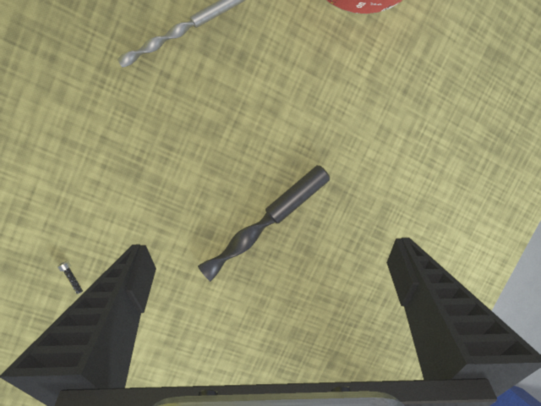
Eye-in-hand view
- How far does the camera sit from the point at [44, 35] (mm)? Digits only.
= 169
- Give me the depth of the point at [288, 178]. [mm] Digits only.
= 204
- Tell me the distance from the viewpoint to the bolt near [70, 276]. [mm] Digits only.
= 188
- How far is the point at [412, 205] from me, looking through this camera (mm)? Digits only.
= 222
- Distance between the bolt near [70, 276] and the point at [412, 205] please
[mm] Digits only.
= 216
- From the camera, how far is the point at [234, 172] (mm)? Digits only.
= 197
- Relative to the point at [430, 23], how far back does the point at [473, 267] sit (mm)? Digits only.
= 37
